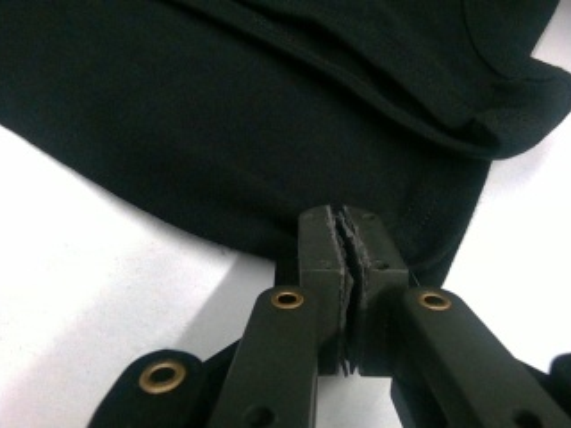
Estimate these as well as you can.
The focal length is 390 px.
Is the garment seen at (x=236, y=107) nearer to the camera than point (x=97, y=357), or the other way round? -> point (x=97, y=357)
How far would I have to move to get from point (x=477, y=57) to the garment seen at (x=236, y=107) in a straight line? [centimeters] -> 10.7
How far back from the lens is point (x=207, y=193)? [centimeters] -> 12.5
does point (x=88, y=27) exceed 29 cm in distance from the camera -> No
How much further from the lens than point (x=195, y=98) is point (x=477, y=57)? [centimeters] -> 2.5
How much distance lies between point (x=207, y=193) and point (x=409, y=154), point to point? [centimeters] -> 7.3
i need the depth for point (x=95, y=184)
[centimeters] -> 12.3
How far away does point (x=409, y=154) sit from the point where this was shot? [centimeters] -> 13.9
